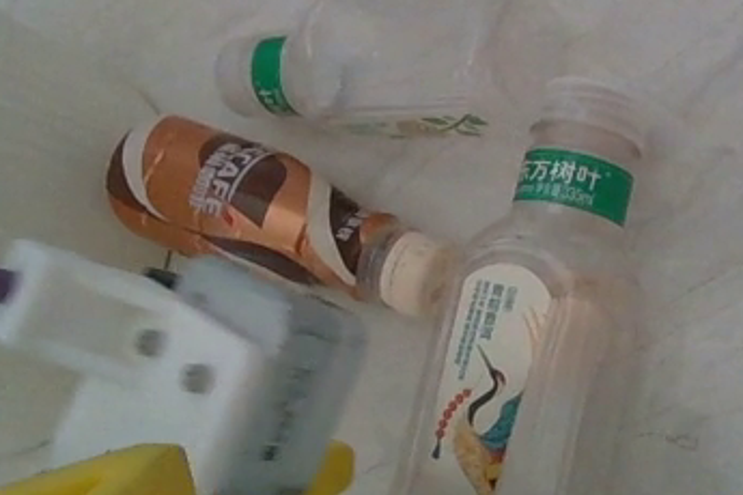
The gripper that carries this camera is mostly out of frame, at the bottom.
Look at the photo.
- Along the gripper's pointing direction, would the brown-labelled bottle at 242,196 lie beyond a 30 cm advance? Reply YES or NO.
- NO.
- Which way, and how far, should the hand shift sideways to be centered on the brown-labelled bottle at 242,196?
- Left 9.9 cm.
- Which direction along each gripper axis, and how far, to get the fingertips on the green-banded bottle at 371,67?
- Left 4.6 cm, down 4.2 cm, forward 25.5 cm.
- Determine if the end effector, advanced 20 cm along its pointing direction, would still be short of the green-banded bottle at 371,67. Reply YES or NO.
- YES.
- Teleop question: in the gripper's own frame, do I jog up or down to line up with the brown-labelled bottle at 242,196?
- Down.
